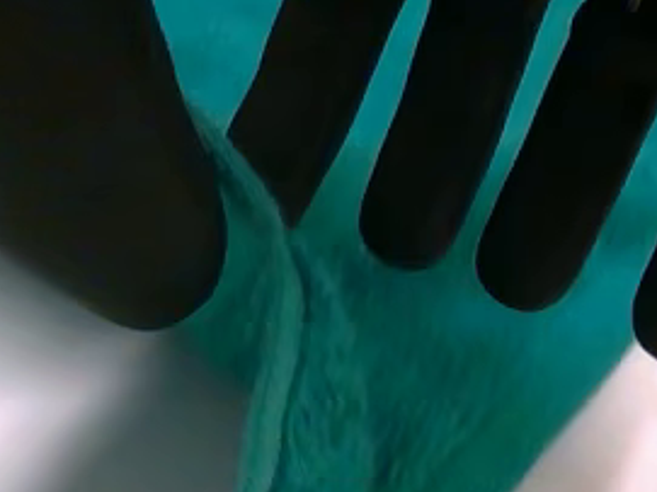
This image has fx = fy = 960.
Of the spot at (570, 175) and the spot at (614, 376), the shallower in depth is the spot at (570, 175).
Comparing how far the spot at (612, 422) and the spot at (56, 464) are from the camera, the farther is the spot at (612, 422).
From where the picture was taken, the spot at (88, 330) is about 17.6 cm away.
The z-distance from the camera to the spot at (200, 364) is 17.8 cm.
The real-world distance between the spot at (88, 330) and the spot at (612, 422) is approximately 11.4 cm.
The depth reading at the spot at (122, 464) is 15.6 cm.
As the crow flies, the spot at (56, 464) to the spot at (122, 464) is 1.0 cm.
